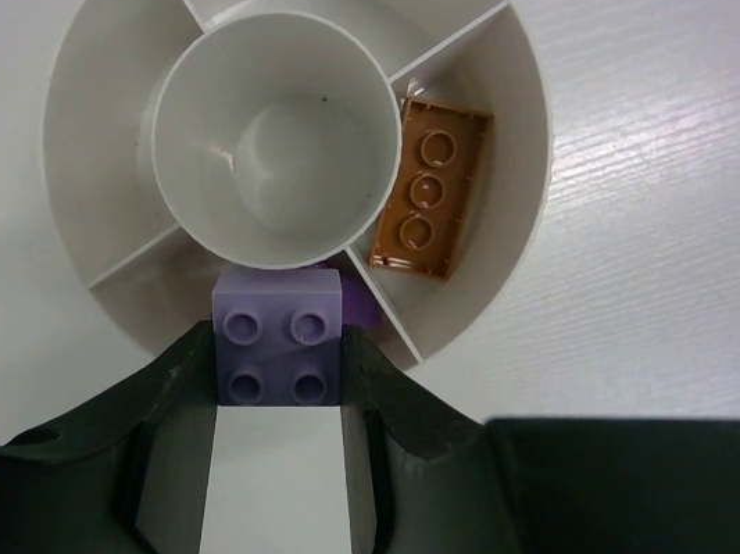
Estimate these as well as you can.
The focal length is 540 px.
Suppose the photo is turned upside down. Does the purple lego at column 275, row 317 end up nearer the bottom than the orange lego at column 424, row 215?
=> No.
Adding atmospheric haze in post, where far objects fade toward gray, which of the purple lego at column 275, row 317 or the orange lego at column 424, row 215 would fade more toward gray?
=> The orange lego.
Making a two-panel strip of the orange lego at column 424, row 215 and the purple lego at column 275, row 317 arranged as they are in the photo, which panel goes on the left, the purple lego at column 275, row 317 or the orange lego at column 424, row 215?
=> The purple lego.
To drag the purple lego at column 275, row 317 away from the orange lego at column 424, row 215, should I pull it leftward in the picture?
=> Yes.
Which half of the picture (left or right) would you mask so that the part of the white divided bowl at column 192, row 132 disappears?
=> Left.
To tow the white divided bowl at column 192, row 132 further from the centre of the photo, which side of it should the rope be tied to, right or left?
=> Left.
